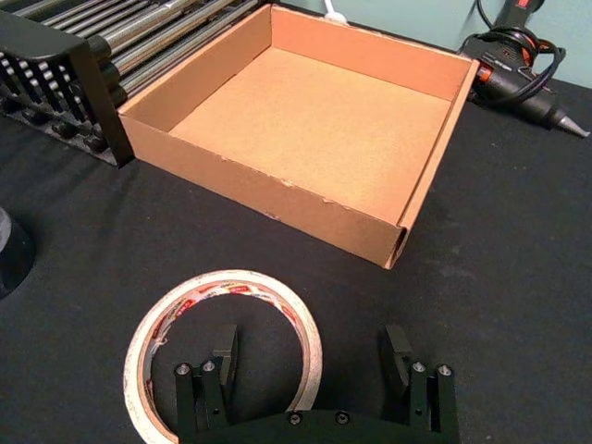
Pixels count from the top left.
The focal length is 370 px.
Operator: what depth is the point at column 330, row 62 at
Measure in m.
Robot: about 0.352 m
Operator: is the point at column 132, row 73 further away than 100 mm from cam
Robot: yes
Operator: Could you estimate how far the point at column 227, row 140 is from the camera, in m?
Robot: about 0.280 m
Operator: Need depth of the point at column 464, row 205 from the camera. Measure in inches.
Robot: about 9.7 in
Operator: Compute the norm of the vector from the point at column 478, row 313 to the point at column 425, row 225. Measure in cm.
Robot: about 6.3 cm
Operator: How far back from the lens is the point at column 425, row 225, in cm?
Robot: about 23.6 cm
